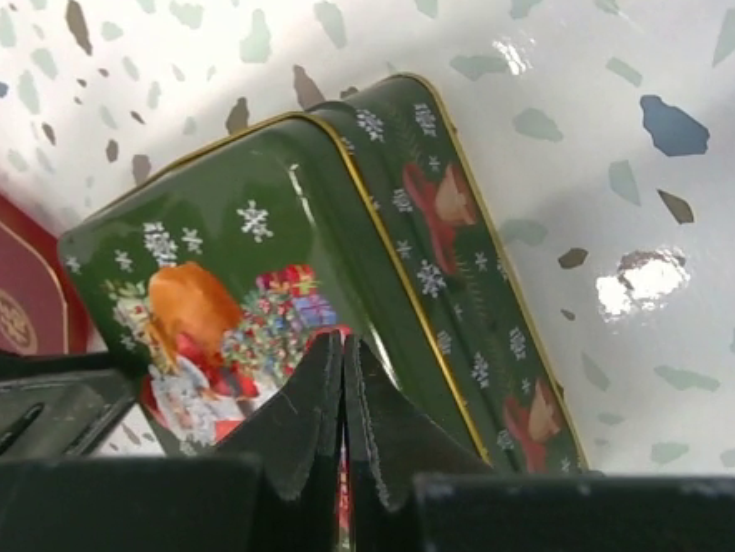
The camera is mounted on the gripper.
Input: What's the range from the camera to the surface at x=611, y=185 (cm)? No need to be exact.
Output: approx. 20 centimeters
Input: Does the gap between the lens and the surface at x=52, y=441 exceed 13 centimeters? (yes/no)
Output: yes
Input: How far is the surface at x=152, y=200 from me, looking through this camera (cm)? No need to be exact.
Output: approx. 22 centimeters
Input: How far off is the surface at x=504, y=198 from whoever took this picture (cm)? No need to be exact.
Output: approx. 22 centimeters
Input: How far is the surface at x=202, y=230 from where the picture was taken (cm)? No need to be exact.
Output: approx. 20 centimeters
